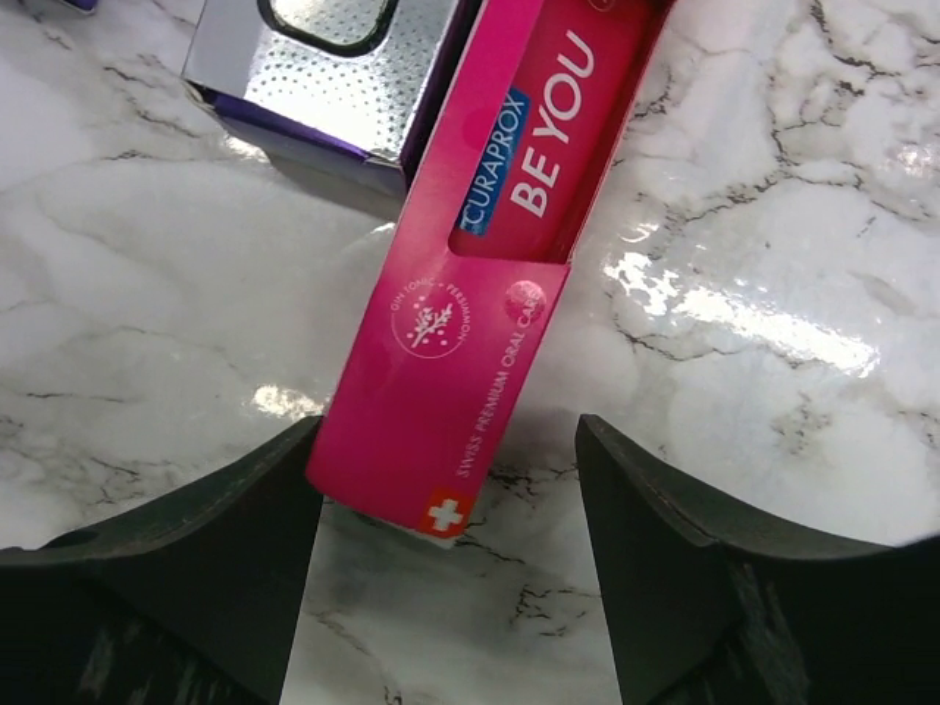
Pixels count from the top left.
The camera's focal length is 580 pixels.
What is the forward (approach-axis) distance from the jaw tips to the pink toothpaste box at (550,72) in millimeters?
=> 39 millimeters
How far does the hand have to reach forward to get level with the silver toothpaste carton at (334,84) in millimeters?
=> 27 millimeters
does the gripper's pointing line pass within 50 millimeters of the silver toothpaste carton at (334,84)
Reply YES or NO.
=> NO
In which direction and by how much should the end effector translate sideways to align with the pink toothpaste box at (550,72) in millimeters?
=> right: 22 millimeters
